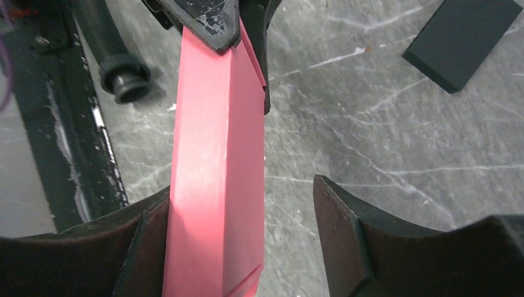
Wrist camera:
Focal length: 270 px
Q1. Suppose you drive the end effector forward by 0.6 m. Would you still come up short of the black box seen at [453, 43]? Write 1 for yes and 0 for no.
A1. 0

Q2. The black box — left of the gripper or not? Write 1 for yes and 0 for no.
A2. 0

